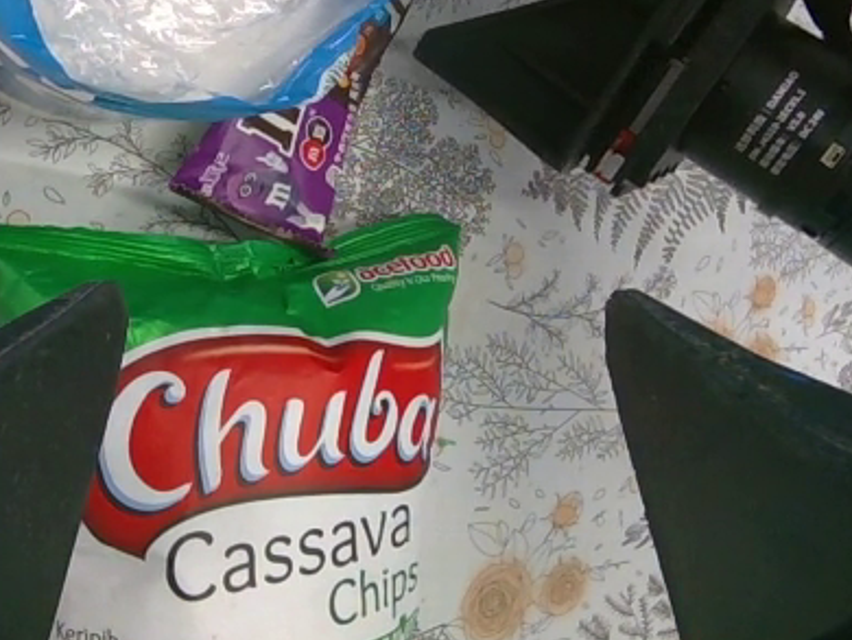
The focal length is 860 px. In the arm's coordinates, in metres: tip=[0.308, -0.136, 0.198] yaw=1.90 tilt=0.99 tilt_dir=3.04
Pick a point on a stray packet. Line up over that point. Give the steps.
Stray packet: at (243, 577)
Where the gripper would land: (135, 256)
Error right in the picture ≈ 0.018 m
Error up in the picture ≈ -0.089 m
Picture right, in the arm's axes = (cos(yaw), sin(yaw)) = (cos(1.90), sin(1.90)) = (-0.323, 0.946)
Picture up, in the arm's axes = (-sin(yaw), cos(yaw)) = (-0.946, -0.323)
Move = error right * picture right + error up * picture up = 0.018 * (-0.323, 0.946) + (-0.089) * (-0.946, -0.323) = (0.078, 0.046) m
Goal = tip + move = (0.308, -0.136) + (0.078, 0.046) = (0.386, -0.090) m
Distance to move = sqrt(0.078^2 + 0.046^2) = 0.091 m
Already lined up (within 0.02 m)? 0.091 >= 0.02, so no
